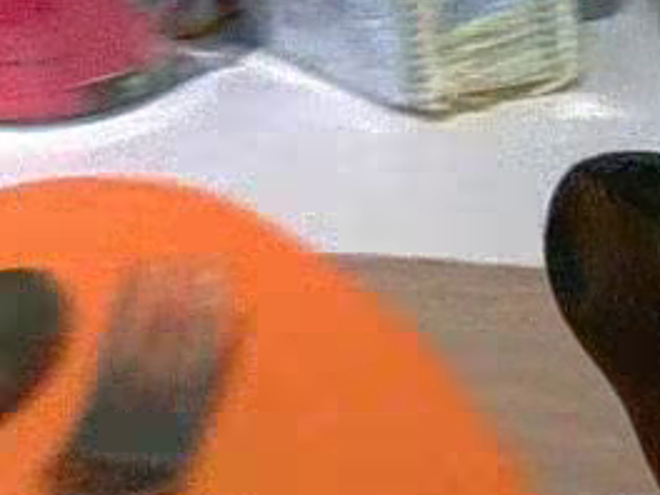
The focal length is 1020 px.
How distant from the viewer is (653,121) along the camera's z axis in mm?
347

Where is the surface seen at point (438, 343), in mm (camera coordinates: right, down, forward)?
(23, 20, 232)

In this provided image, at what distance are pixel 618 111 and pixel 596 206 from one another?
0.269 m

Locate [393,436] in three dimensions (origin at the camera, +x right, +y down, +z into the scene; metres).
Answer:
(0.011, 0.033, 0.190)

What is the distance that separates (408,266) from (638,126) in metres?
0.121

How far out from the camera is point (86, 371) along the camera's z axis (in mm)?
212

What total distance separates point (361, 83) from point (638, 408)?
0.287 m

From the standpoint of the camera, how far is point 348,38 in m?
0.371

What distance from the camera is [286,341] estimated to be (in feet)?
0.705

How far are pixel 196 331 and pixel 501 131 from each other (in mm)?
168

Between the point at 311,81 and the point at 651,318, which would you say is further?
the point at 311,81

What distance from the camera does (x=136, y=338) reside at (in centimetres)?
21.7

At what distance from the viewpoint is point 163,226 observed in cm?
25.1

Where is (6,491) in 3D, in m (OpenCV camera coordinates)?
(-0.059, 0.044, 0.184)

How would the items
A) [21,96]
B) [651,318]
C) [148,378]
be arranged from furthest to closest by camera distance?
1. [21,96]
2. [148,378]
3. [651,318]

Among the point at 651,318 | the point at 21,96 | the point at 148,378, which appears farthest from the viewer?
the point at 21,96

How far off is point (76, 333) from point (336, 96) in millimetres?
191

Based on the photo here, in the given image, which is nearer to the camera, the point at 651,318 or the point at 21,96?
the point at 651,318

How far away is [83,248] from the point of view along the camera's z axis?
0.808 ft

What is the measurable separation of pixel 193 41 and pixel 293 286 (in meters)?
0.232

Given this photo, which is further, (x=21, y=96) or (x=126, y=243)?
(x=21, y=96)

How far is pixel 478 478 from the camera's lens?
0.588 feet

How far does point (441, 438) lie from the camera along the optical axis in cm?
18.8
